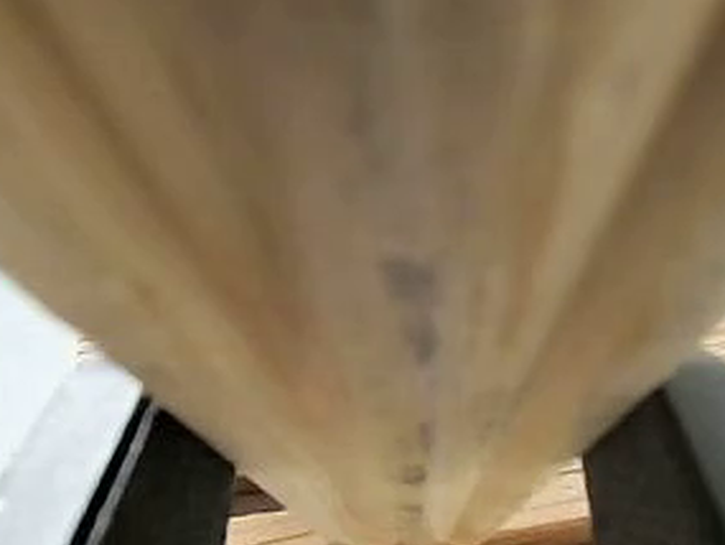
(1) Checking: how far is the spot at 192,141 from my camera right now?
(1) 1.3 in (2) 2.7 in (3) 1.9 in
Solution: (3) 1.9 in
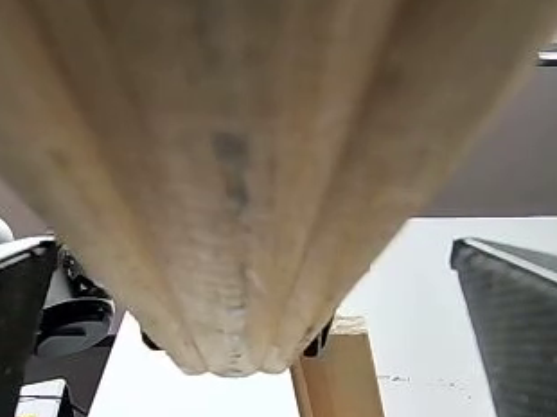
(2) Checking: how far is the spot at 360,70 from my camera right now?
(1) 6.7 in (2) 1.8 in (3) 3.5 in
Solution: (2) 1.8 in
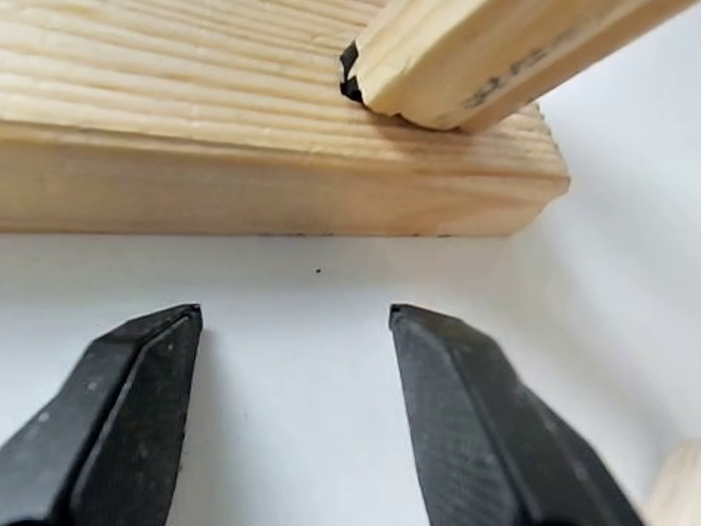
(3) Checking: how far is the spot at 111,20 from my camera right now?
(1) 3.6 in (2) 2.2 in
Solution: (1) 3.6 in
